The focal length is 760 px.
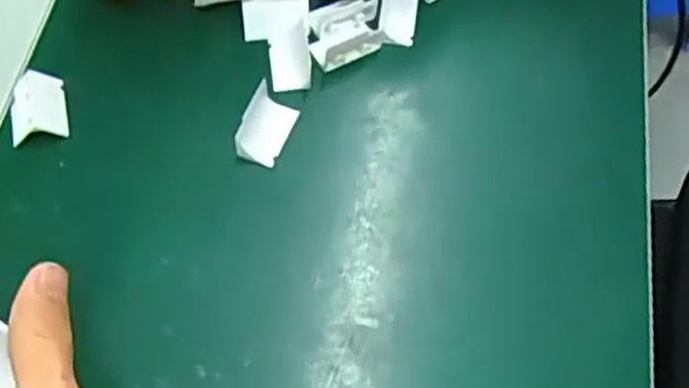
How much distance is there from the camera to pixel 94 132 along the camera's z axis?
1.159 feet

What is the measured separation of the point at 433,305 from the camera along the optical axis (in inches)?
12.71

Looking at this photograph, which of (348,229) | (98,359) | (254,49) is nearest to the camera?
(98,359)

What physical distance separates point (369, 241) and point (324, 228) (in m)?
0.02

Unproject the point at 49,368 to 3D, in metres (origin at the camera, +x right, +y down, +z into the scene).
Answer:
(-0.095, 0.056, 0.238)

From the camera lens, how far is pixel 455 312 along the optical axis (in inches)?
12.70

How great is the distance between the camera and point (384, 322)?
31.7 cm

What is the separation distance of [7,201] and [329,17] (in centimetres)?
17.4

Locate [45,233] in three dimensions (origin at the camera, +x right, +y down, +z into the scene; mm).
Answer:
(-129, 17, 324)

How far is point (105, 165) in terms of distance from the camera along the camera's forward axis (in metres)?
0.35

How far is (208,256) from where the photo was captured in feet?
1.08

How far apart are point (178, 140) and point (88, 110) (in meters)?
0.05

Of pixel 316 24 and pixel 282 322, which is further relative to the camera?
pixel 316 24

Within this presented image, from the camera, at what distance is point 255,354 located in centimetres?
30.5

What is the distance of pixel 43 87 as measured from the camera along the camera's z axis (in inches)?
14.01

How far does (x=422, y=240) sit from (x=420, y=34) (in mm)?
114

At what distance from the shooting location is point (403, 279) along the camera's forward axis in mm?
326

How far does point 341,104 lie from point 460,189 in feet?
0.23

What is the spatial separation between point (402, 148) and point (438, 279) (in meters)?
0.07

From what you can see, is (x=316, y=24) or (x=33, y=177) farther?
(x=316, y=24)

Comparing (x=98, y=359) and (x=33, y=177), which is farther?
(x=33, y=177)

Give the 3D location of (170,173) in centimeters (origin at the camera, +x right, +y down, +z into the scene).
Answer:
(-8.0, -0.9, 34.7)

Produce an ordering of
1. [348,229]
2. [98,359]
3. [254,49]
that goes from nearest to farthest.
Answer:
1. [98,359]
2. [348,229]
3. [254,49]
